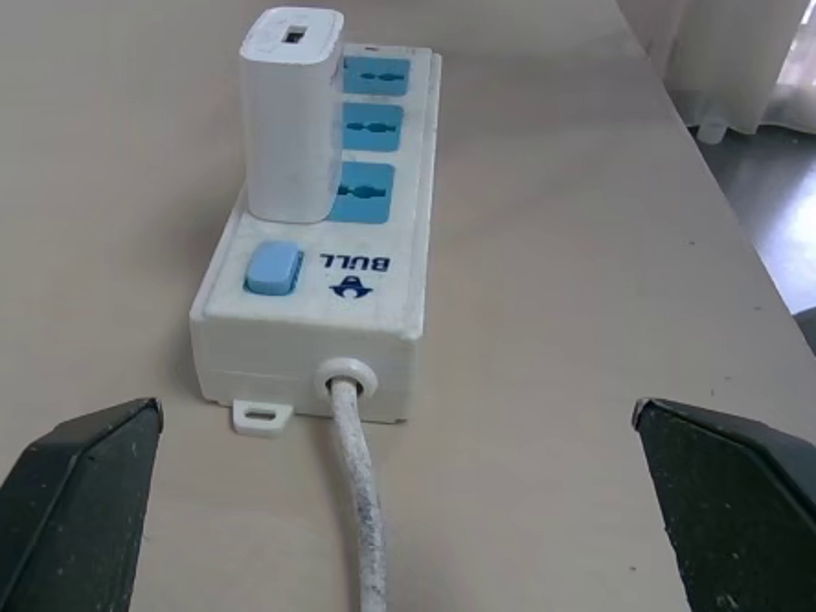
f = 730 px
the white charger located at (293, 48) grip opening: 2.5 cm.
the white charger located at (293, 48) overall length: 5.3 cm.
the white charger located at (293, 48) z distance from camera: 16.9 cm.
